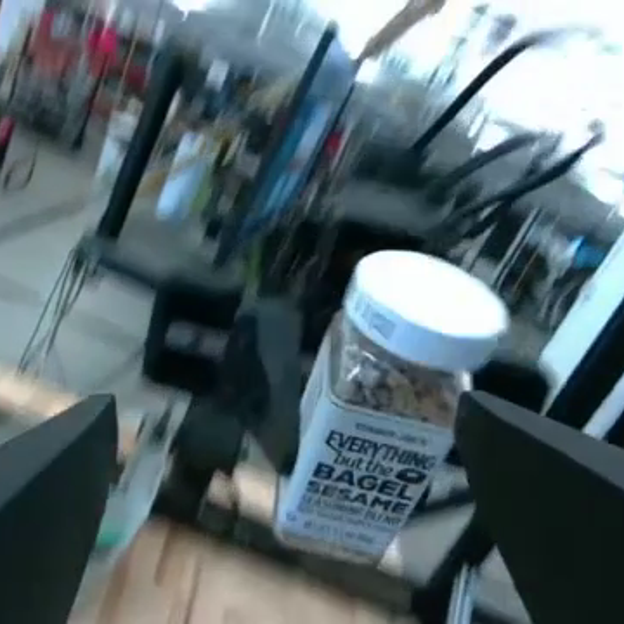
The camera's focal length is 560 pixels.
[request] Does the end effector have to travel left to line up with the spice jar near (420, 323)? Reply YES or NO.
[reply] NO
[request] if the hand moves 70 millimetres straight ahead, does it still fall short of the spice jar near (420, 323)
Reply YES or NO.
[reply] NO
